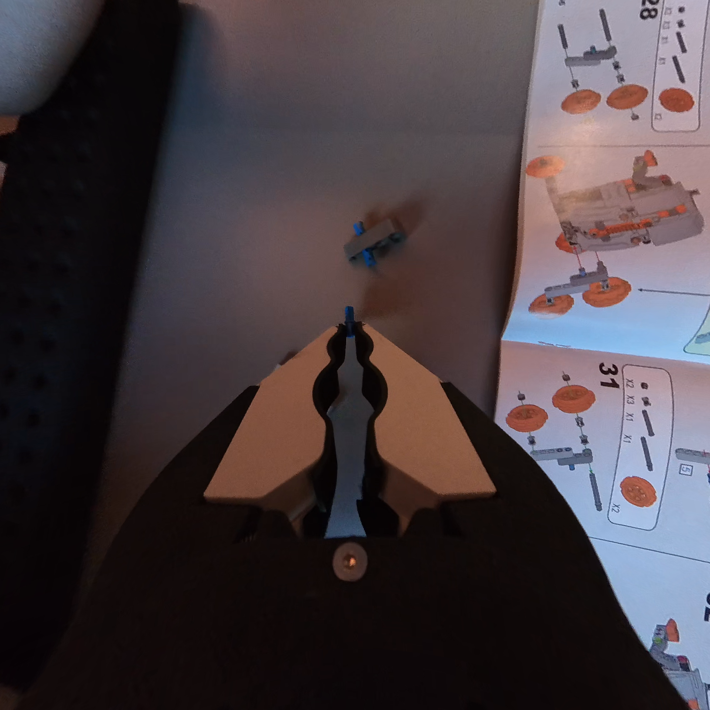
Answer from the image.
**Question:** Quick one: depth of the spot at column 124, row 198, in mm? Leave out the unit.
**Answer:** 176

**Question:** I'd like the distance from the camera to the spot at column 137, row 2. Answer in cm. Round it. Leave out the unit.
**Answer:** 17

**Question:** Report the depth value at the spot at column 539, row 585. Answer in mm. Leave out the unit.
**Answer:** 48

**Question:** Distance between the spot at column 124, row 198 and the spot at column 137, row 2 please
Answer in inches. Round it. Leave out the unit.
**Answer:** 4

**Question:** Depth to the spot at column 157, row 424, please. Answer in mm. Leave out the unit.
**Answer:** 178

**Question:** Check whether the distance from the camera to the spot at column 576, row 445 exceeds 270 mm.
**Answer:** No

